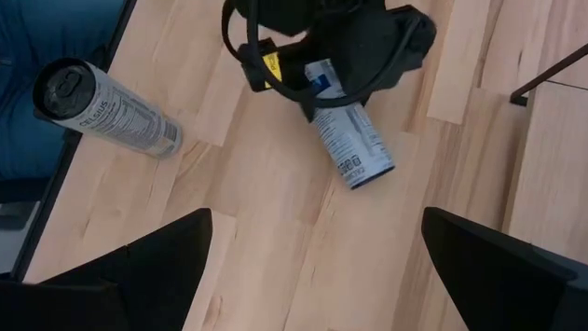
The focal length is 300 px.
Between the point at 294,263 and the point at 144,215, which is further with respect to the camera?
the point at 144,215

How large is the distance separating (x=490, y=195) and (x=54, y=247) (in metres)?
0.540

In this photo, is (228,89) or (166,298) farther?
(228,89)

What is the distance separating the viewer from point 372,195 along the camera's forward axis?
35.7cm

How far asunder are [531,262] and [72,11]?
2.413 ft

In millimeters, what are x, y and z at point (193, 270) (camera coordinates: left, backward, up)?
(30, -89, -31)

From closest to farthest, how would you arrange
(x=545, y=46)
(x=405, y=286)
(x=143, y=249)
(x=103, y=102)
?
(x=143, y=249)
(x=103, y=102)
(x=405, y=286)
(x=545, y=46)

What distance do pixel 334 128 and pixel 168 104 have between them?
0.233 meters

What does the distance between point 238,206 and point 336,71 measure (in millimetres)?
208

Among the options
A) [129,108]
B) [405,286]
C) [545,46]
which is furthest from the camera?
[545,46]

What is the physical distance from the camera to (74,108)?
0.241 metres

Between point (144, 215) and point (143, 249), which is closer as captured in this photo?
point (143, 249)

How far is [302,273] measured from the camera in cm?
34.9

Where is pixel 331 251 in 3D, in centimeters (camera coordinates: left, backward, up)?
(-4.3, -35.0, -10.0)

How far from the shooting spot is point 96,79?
0.244 metres

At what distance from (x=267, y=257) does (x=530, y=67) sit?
0.392 meters

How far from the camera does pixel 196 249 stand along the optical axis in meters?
0.091

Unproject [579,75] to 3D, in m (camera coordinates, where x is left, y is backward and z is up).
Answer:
(-0.338, -0.357, 0.107)

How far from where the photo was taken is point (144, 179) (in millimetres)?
388

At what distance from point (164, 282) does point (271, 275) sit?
296 millimetres

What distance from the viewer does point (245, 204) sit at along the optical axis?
370 mm

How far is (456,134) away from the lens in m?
0.360

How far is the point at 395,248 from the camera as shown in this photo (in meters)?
0.344
